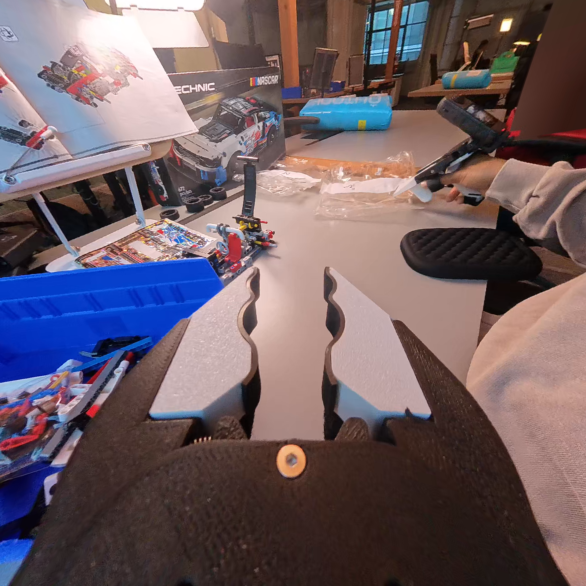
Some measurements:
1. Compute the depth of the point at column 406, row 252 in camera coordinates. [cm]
39.8
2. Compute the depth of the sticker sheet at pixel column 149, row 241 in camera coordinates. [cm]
49.5
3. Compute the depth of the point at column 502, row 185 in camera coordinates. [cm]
38.9
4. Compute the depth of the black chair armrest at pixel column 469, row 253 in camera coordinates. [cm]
36.8
